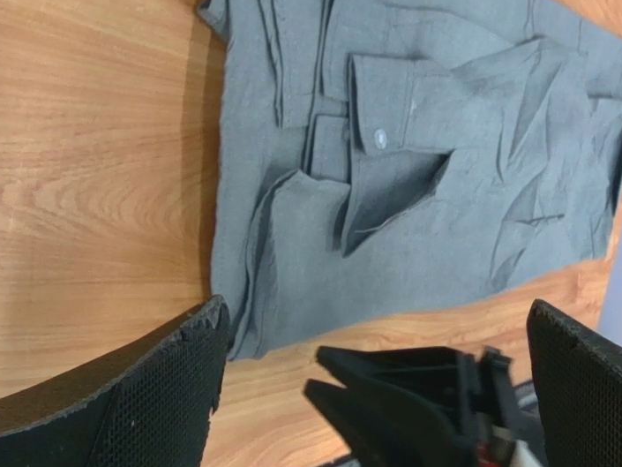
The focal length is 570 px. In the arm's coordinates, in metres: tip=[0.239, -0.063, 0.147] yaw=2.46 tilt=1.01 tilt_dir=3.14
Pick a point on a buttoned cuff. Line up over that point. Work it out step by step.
Buttoned cuff: at (382, 124)
Going straight down, the gripper lands at: (108, 209)
Error right in the picture: about 0.157 m
Error up in the picture: about 0.022 m
Picture right, in the arm's axes = (cos(yaw), sin(yaw)) = (cos(2.46), sin(2.46)) = (-0.777, 0.630)
Picture up, in the arm's axes = (-sin(yaw), cos(yaw)) = (-0.630, -0.777)
Move = error right * picture right + error up * picture up = 0.157 * (-0.777, 0.630) + 0.022 * (-0.630, -0.777) = (-0.136, 0.082) m
Goal = tip + move = (0.239, -0.063) + (-0.136, 0.082) = (0.103, 0.019) m
Distance to move = sqrt((-0.136)^2 + 0.082^2) = 0.159 m
Lined up before moving (within 0.02 m)? 0.159 >= 0.02, so no
